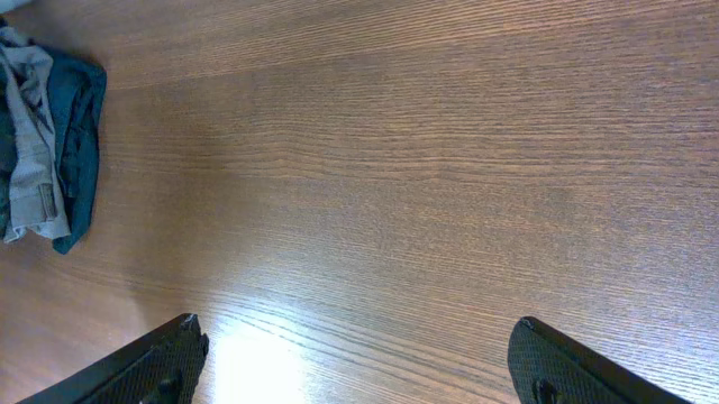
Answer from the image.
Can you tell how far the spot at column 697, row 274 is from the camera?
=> About 21.5 cm.
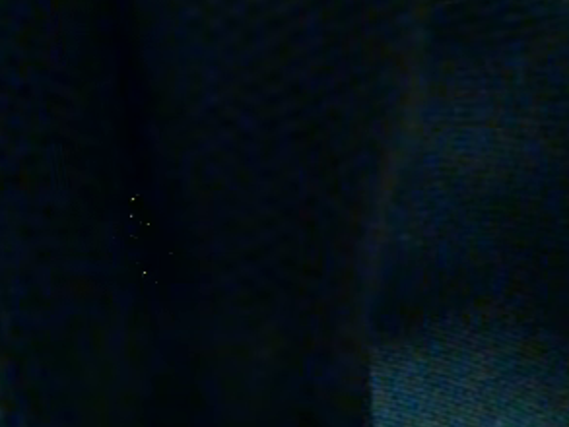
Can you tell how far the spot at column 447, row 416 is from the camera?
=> About 10.0 cm.
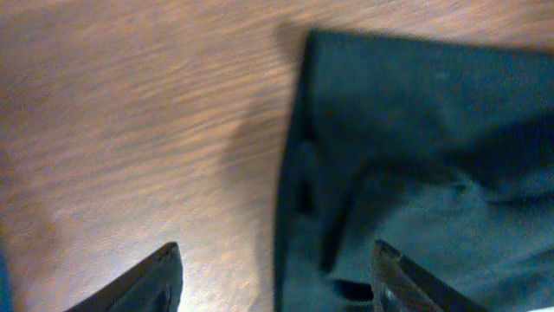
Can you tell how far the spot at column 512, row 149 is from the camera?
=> About 18.0 cm.
